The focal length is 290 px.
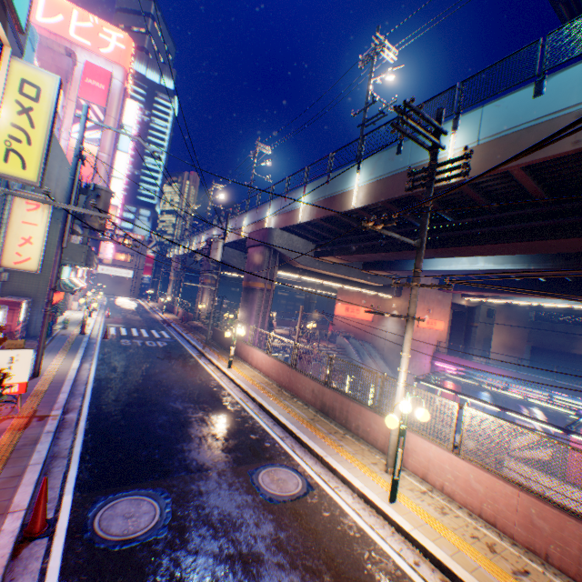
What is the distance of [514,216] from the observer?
11875 mm

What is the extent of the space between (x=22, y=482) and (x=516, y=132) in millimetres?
15190

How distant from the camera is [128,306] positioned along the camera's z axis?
41.7 metres

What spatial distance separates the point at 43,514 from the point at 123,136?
143ft

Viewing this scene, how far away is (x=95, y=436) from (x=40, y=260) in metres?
9.37

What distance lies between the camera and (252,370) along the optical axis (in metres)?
16.0

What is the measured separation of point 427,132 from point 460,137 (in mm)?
4138

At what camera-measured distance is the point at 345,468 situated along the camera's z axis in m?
7.57

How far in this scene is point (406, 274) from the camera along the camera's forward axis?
953 inches

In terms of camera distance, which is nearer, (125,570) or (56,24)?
(125,570)

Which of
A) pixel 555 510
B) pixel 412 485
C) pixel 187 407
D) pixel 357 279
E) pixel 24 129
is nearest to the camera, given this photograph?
pixel 555 510

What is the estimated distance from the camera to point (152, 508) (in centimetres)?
550

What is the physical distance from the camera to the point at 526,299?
29.4 meters

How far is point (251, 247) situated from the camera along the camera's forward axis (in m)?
23.8

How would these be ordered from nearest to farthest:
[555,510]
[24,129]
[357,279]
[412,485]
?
[555,510]
[24,129]
[412,485]
[357,279]

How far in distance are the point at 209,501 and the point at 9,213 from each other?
46.2 ft

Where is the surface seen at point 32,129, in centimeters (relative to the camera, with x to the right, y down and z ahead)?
(-569, -355, 640)

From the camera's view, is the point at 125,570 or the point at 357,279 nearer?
the point at 125,570

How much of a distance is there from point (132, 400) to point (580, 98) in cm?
1630

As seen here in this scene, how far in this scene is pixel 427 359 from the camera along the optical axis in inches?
1246

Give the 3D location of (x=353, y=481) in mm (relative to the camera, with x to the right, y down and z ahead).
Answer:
(1512, 4624, 7062)

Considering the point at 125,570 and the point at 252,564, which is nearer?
the point at 125,570

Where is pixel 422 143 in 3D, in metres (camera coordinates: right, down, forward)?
(3.60, -4.04, 7.96)
